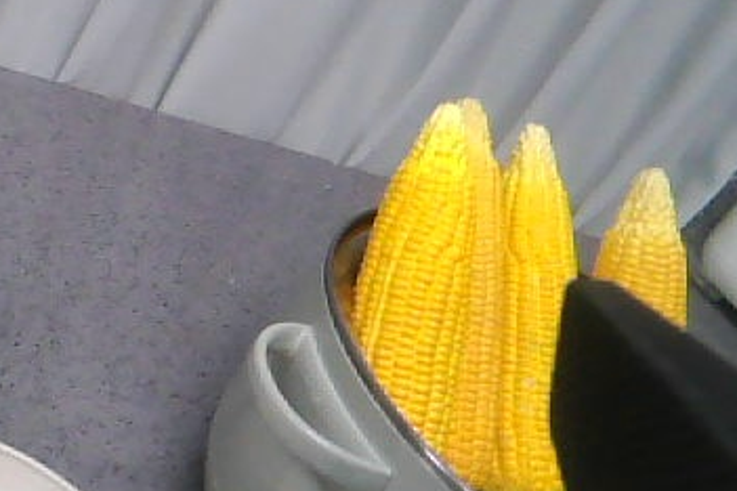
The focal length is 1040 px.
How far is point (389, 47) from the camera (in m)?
0.85
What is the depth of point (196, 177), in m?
0.74
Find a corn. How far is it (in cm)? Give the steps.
Position in the image: (641, 257)
Opposite edges: (601, 247), (683, 247)
Apparent span = 683 - 601 = 82 px
Real span ≈ 3.6 cm
Depth = focal length · real span / apparent span = 1040 · 3.6 / 82 = 45.7 cm
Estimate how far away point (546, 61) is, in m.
0.90
